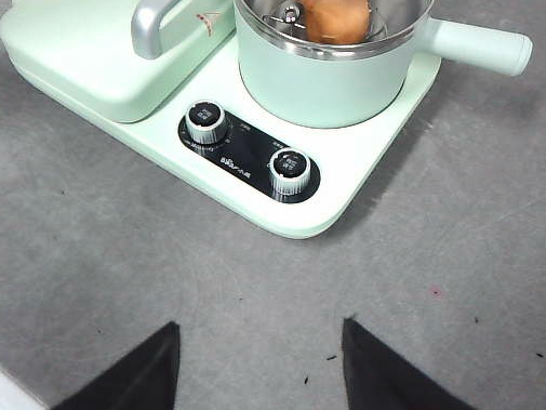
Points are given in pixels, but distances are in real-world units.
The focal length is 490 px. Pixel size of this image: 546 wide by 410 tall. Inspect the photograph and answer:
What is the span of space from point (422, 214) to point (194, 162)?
8.33 inches

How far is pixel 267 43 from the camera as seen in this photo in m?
0.37

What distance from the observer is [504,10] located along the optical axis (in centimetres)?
58.0

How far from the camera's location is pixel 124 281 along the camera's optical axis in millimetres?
414

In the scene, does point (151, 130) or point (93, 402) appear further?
point (151, 130)

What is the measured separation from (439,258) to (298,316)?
0.442 feet

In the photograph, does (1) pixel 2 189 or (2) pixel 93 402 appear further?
(1) pixel 2 189

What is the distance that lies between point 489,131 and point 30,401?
47.7 cm

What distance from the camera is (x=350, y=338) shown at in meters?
0.11

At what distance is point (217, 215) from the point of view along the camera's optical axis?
1.465ft

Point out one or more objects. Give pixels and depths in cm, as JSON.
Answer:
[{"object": "orange-brown potato", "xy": [337, 11], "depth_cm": 37.9}]

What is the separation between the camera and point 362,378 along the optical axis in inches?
3.94

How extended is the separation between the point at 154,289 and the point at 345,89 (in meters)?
0.23

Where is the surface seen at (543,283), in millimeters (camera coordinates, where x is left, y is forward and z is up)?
(-229, 420, -67)

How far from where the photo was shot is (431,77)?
45.9 centimetres

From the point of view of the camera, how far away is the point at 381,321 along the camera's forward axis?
402 millimetres

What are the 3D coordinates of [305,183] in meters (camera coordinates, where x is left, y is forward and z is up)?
(-0.026, 0.390, 0.017)
